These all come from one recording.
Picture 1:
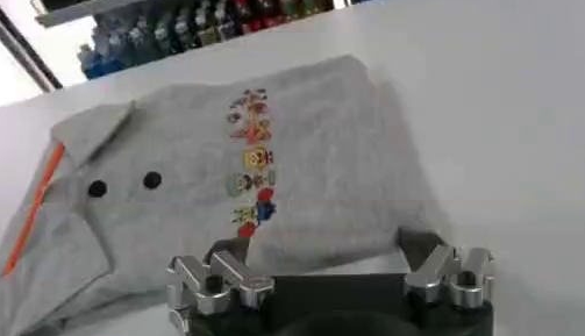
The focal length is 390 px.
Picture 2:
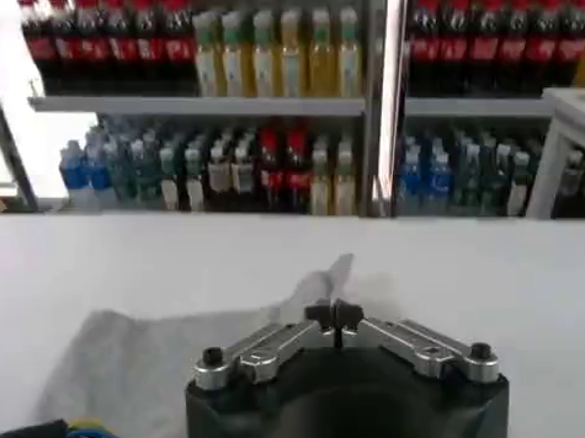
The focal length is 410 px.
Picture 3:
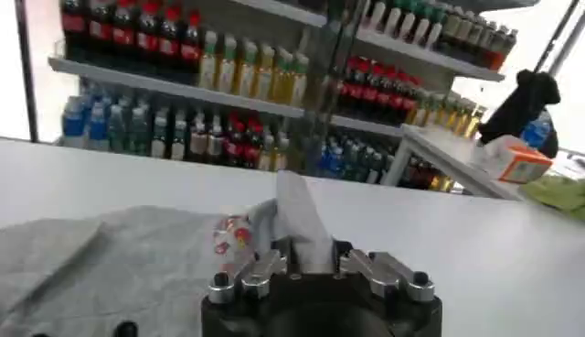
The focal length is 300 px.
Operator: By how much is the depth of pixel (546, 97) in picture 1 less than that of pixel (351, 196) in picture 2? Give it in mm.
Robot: 884
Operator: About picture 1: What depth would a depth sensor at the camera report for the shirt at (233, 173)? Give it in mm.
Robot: 293
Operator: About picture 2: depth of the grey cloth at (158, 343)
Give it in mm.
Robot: 239
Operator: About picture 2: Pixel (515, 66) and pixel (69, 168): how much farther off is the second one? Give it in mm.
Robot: 248
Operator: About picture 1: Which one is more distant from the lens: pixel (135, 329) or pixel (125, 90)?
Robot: pixel (125, 90)
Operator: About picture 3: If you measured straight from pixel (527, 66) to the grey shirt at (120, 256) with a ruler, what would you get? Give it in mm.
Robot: 2884
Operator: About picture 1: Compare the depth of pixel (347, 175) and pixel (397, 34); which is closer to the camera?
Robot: pixel (347, 175)
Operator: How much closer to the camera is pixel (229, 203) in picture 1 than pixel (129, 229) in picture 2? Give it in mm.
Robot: 76
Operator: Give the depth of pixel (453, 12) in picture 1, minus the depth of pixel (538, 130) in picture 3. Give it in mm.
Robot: -583
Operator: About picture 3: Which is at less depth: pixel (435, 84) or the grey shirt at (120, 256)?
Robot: grey shirt at (120, 256)
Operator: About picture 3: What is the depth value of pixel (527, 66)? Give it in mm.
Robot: 2242
